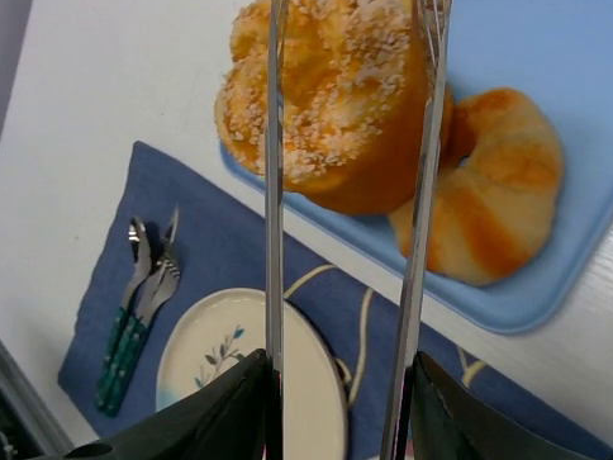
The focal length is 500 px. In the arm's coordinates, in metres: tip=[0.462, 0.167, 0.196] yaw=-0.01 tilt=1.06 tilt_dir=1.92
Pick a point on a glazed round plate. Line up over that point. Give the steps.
Glazed round plate: pixel (219, 330)
Going straight down, the gripper lands at: (506, 350)
Gap right in the picture ≈ -0.242 m
Gap up in the picture ≈ 0.014 m
Picture right, in the arm's axes = (cos(yaw), sin(yaw)) = (cos(-0.01), sin(-0.01)) = (1.000, -0.010)
Picture up, in the arm's axes = (-sin(yaw), cos(yaw)) = (0.010, 1.000)
Move = gap right × picture right + gap up × picture up = -0.242 × (1.000, -0.010) + 0.014 × (0.010, 1.000) = (-0.242, 0.016) m
New position = tip + move = (0.462, 0.167) + (-0.242, 0.016) = (0.220, 0.183) m
Length of the move = √((-0.242)² + 0.016²) = 0.243 m
Lined up already (within 0.02 m)? 0.243 ≥ 0.02, so no
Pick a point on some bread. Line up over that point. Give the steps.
Bread: pixel (495, 202)
Going straight down, the gripper lands at: (506, 350)
Gap right in the picture ≈ 0.010 m (measured parallel to the ground, though from here the point appears left of the landing spot)
Gap up in the picture ≈ 0.076 m
Picture right, in the arm's axes = (cos(yaw), sin(yaw)) = (cos(-0.01), sin(-0.01)) = (1.000, -0.010)
Picture up, in the arm's axes = (-sin(yaw), cos(yaw)) = (0.010, 1.000)
Move = gap right × picture right + gap up × picture up = 0.010 × (1.000, -0.010) + 0.076 × (0.010, 1.000) = (0.011, 0.076) m
New position = tip + move = (0.462, 0.167) + (0.011, 0.076) = (0.473, 0.243) m
Length of the move = √(0.011² + 0.076²) = 0.077 m
Lined up already (within 0.02 m)? 0.077 ≥ 0.02, so no
